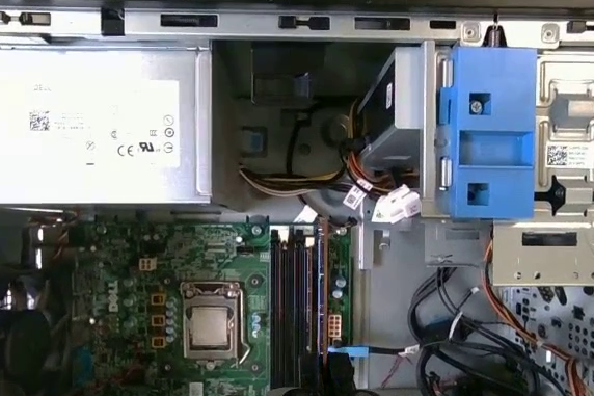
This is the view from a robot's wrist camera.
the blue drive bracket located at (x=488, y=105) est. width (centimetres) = 4.2
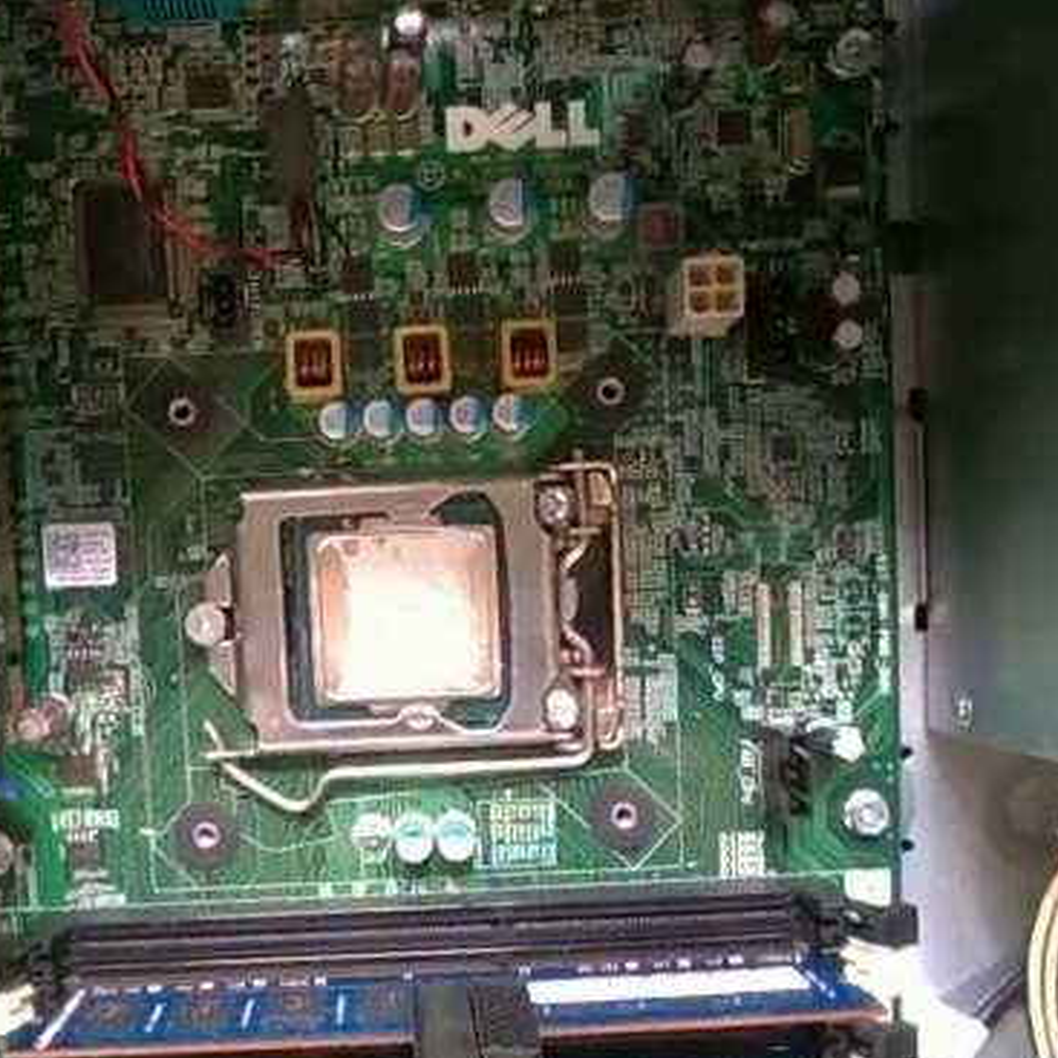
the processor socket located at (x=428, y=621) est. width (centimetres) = 5.1
